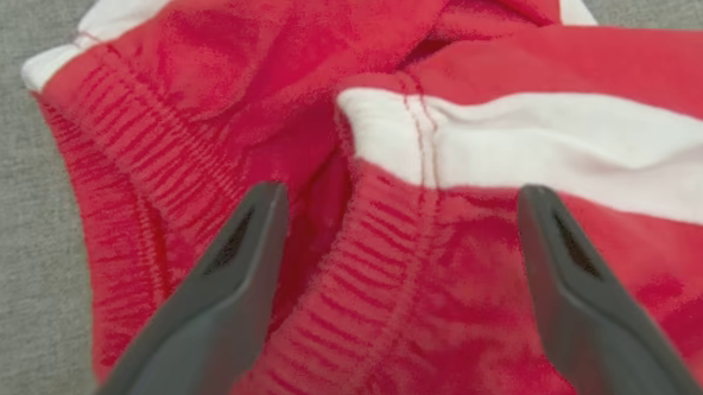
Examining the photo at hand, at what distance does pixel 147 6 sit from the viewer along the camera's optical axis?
13.6 cm

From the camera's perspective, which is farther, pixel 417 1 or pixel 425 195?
pixel 417 1

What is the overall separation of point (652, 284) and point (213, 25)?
11.5 centimetres

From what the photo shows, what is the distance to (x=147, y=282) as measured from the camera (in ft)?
0.470

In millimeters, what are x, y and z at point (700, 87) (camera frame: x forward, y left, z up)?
(147, -93, 29)

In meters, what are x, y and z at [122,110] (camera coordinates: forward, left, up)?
(0.131, 0.050, 0.020)

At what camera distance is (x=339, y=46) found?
0.131 m

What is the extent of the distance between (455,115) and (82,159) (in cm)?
9.3

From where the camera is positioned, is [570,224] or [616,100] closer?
[570,224]

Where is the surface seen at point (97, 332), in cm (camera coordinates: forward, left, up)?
(14.2, 6.0, -3.2)

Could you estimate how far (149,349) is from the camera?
7.1 cm

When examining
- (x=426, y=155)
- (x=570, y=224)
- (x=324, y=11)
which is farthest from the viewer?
(x=324, y=11)

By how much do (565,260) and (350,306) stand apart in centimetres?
4.2

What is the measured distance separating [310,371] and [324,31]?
0.074 m

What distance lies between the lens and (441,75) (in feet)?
0.397

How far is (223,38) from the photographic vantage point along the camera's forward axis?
0.428ft

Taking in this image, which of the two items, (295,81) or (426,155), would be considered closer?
(426,155)

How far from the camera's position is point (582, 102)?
0.126 meters

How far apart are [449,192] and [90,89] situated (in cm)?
8.2

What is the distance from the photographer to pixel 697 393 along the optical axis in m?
0.065

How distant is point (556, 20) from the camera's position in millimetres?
145

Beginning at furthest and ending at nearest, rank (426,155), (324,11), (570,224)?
(324,11)
(426,155)
(570,224)
